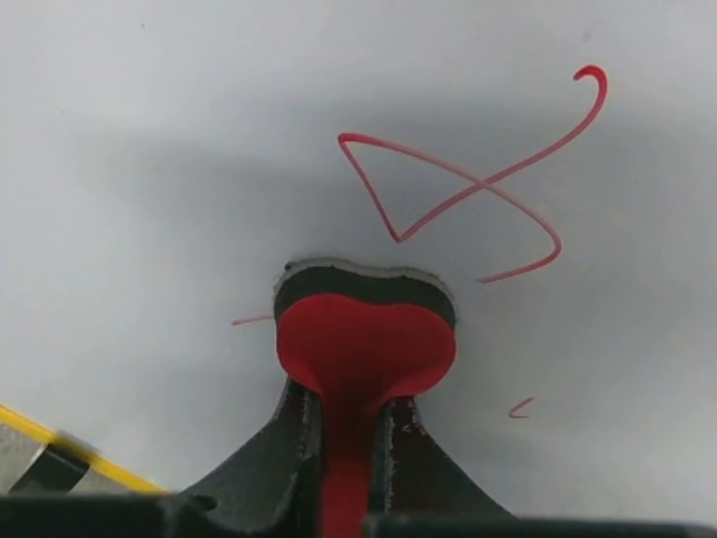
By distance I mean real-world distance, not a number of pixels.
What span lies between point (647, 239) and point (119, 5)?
10.7cm

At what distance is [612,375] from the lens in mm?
150

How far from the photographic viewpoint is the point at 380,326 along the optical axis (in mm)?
125

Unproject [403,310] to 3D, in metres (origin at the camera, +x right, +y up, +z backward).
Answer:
(0.009, -0.008, -0.124)

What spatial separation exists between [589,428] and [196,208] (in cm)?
11.0

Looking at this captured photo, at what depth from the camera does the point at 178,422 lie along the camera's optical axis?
0.173 m

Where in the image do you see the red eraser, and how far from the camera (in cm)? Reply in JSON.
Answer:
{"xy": [364, 346], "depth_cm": 12.6}

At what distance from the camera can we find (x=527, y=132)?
4.63 inches

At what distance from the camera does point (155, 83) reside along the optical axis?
123mm

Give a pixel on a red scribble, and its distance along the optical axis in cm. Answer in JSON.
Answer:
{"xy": [471, 186], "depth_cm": 12.5}

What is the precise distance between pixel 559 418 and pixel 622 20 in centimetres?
9.7

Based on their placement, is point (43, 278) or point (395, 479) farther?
point (43, 278)

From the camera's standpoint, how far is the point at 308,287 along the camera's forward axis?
128mm

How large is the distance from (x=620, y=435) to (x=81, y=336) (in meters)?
0.139

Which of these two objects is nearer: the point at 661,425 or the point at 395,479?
the point at 395,479

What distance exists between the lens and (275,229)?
5.34 inches

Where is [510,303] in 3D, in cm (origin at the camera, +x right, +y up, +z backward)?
(3.3, -0.8, -13.9)

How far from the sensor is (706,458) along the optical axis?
0.514 ft

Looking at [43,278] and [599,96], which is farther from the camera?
[43,278]
